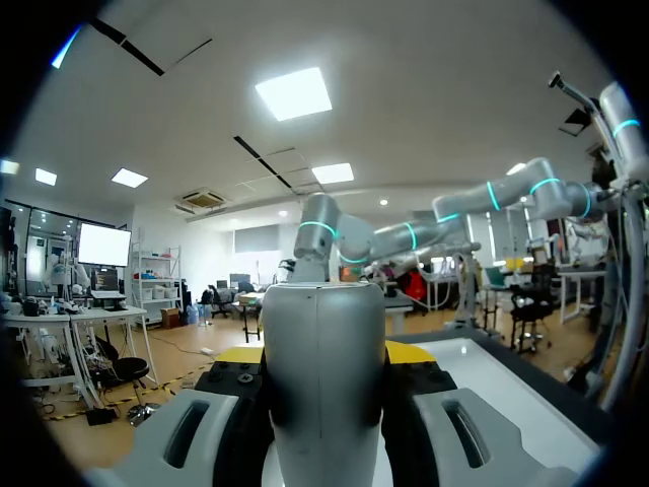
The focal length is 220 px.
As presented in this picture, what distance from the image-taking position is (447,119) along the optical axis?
1.881 metres

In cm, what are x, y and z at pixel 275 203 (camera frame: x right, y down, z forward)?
(-111.9, -97.8, 424.3)

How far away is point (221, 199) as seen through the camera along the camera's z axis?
3893 mm

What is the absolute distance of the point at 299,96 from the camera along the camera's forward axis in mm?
1574

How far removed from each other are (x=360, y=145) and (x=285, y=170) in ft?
4.089

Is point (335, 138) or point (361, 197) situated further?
point (361, 197)

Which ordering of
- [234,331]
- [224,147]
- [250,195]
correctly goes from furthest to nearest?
1. [250,195]
2. [234,331]
3. [224,147]

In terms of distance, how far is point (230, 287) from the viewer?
16.326 ft

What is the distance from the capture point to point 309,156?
2.813 meters

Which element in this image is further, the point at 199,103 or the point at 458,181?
the point at 458,181

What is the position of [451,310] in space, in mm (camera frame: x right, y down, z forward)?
(2525, 1242, 3818)

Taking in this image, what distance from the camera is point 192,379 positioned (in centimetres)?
151.5

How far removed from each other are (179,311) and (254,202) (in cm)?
287.7

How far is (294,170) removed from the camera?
3.195 metres

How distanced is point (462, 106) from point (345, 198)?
2984 mm

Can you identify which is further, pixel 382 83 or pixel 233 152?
pixel 233 152

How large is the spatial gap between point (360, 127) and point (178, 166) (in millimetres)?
2558

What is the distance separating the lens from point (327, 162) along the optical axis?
9.898 feet

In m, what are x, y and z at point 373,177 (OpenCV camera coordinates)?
(0.772, -1.303, 3.575)

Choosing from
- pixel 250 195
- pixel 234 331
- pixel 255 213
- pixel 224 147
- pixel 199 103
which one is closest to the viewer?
pixel 199 103

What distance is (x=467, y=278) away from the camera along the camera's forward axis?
6.146 feet

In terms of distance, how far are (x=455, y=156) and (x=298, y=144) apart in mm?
2364

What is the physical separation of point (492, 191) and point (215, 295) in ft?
17.313
